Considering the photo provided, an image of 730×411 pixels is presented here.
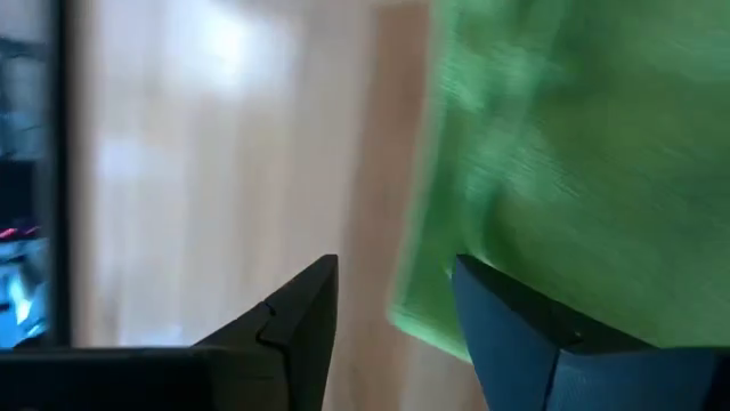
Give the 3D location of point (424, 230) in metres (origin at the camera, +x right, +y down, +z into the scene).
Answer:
(0.024, 0.009, 0.153)

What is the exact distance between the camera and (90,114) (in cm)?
33.0

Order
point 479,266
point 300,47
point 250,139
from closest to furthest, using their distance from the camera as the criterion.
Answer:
point 479,266, point 300,47, point 250,139

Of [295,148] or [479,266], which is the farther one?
[295,148]

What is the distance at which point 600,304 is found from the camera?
12.0 cm

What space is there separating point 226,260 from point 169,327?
0.307 ft

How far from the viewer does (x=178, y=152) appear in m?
0.253

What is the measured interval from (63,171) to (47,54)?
105 millimetres

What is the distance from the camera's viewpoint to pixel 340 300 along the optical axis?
0.181 metres

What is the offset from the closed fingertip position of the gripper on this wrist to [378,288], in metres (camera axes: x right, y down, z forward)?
(-0.005, 0.017, 0.059)

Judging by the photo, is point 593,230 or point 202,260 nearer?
point 593,230

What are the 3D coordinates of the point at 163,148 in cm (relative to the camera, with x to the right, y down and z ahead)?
(-14.6, -4.3, 26.3)

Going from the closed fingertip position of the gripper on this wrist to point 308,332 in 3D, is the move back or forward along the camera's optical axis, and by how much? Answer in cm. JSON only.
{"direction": "back", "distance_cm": 4.0}

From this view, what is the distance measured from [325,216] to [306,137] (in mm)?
41

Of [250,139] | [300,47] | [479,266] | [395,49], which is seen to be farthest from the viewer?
[250,139]

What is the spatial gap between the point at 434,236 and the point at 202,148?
167 mm

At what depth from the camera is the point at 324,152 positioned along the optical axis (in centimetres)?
18.1

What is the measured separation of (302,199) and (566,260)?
12.2 cm

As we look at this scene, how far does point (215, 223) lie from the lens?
9.23 inches

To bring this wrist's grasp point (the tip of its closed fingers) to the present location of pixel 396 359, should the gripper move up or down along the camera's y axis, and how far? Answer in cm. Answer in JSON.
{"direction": "down", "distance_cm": 4.8}

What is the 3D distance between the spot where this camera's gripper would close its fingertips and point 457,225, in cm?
4.5

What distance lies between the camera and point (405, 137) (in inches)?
6.13

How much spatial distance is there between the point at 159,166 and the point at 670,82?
29.1cm

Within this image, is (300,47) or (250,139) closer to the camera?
(300,47)

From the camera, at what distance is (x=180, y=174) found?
25.3 cm

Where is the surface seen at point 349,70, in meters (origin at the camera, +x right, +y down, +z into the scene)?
(-0.008, -0.064, 0.169)

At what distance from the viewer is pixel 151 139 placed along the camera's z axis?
273mm
